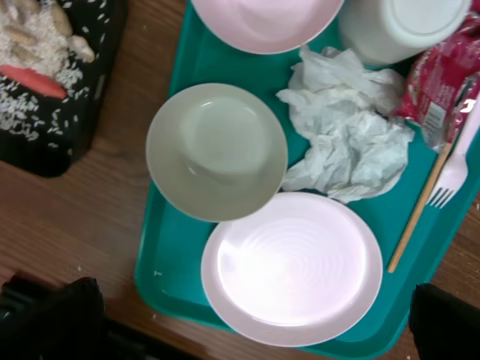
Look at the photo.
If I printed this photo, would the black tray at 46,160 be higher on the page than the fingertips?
yes
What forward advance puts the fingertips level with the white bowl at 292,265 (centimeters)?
20.6 cm
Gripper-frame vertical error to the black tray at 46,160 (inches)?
down: 2.0 in
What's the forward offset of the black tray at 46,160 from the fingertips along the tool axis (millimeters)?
226 mm
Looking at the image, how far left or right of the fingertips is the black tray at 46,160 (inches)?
left: 8.2 in
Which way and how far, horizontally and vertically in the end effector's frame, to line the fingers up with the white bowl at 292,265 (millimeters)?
right: 39 mm and down: 165 mm
